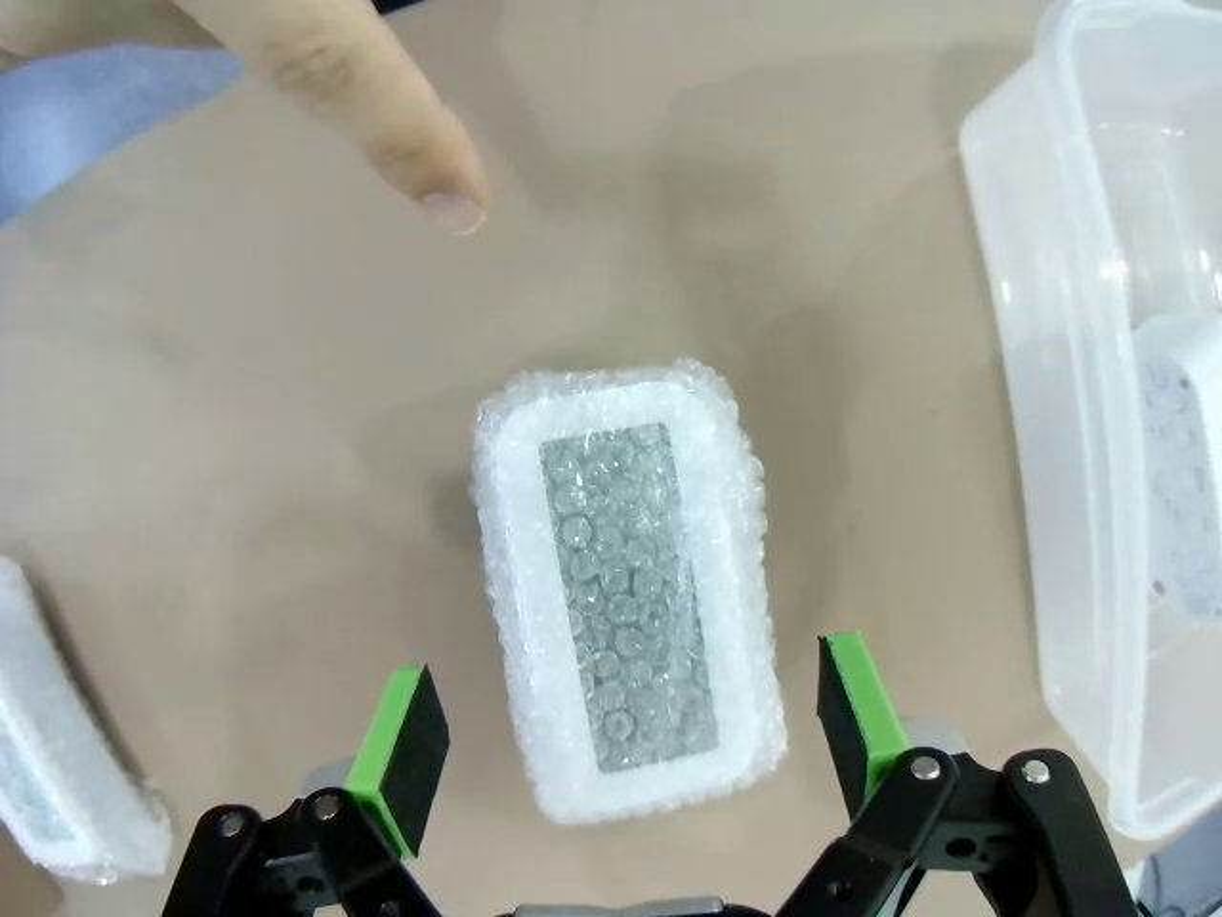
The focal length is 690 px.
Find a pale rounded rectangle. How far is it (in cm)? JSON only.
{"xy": [541, 409], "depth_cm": 20.4}
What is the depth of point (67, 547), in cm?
25.4
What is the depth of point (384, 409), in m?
0.254
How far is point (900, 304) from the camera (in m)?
0.259
